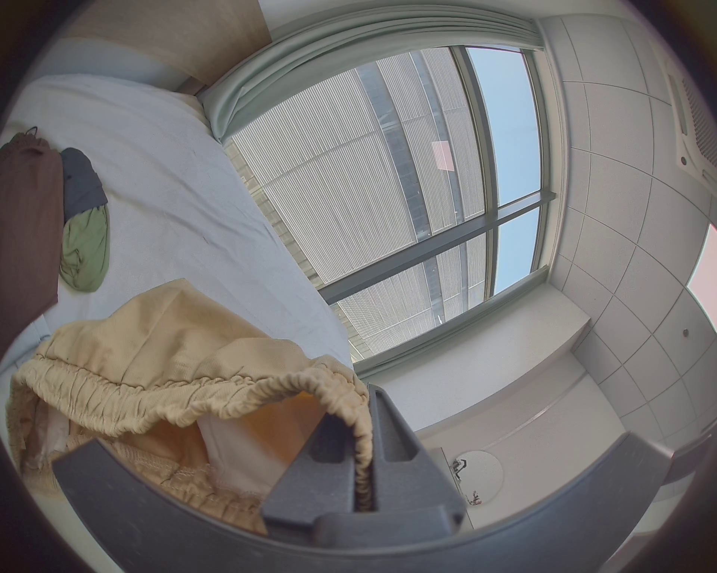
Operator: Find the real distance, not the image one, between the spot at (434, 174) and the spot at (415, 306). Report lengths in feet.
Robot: approx. 3.9 feet
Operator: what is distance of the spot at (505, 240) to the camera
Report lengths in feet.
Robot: approx. 5.6 feet
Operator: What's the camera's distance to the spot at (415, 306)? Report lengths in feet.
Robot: approx. 6.1 feet
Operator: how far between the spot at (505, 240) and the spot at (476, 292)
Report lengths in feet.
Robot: approx. 2.2 feet
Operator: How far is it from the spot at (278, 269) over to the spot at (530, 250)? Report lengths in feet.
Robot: approx. 9.1 feet
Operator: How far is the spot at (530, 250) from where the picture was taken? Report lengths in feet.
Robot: approx. 6.2 feet
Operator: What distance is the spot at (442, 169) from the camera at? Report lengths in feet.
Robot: approx. 4.0 feet
